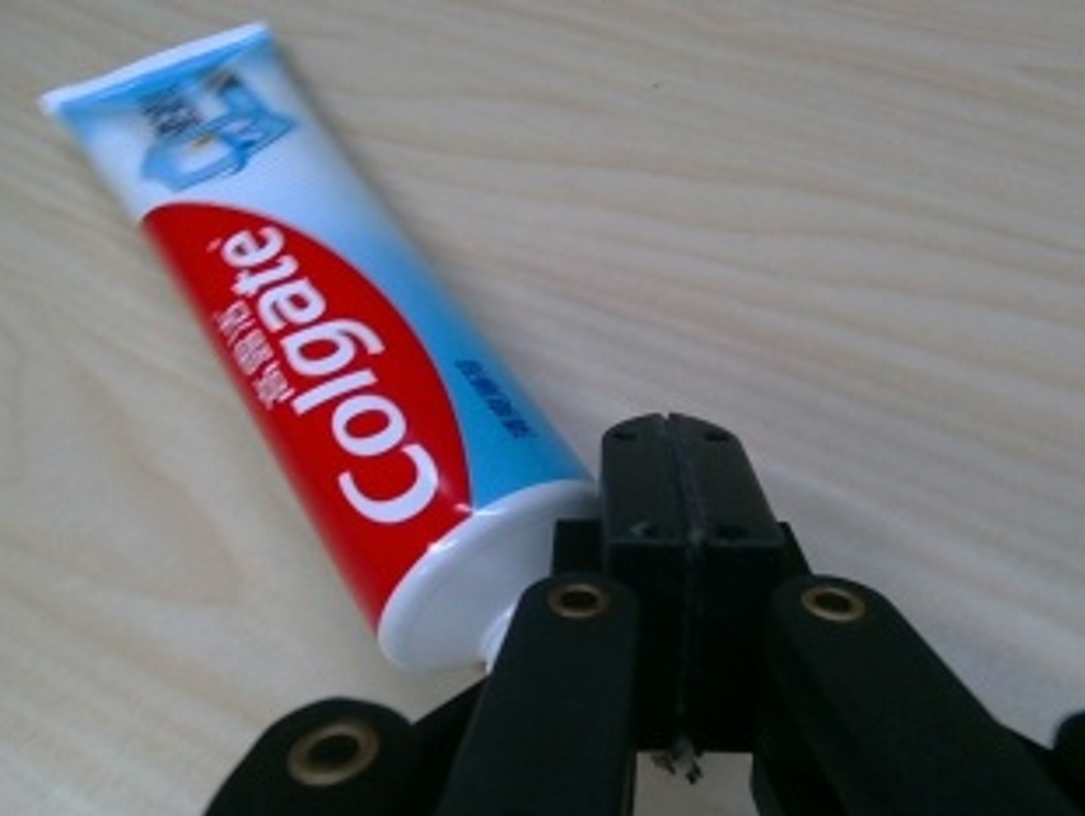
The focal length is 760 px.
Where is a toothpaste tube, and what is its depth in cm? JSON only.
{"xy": [432, 464], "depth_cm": 11.6}
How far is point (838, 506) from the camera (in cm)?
13.0
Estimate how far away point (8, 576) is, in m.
0.14
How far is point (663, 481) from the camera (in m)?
0.09
